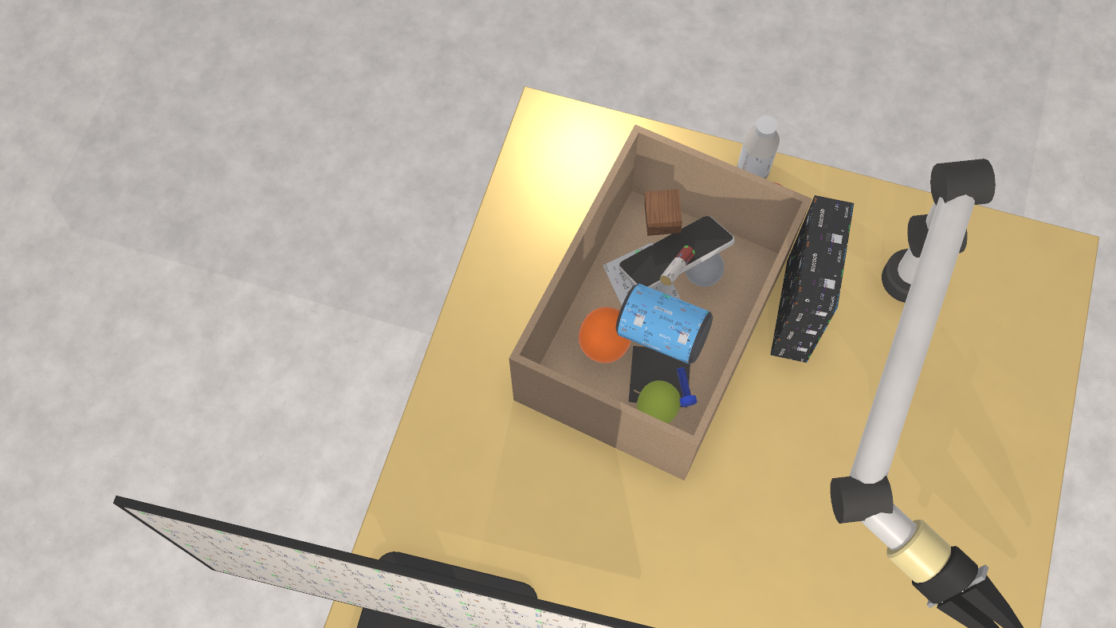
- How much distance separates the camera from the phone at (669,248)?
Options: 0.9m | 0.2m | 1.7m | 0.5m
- 1.7m
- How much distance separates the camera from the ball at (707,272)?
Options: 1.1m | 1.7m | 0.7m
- 1.7m
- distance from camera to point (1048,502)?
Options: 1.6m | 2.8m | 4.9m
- 1.6m
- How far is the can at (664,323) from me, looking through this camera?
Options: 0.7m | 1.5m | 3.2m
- 1.5m
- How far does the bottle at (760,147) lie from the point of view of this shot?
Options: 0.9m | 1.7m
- 1.7m
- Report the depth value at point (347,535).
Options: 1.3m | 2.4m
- 2.4m
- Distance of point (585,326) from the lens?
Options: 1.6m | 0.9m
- 1.6m
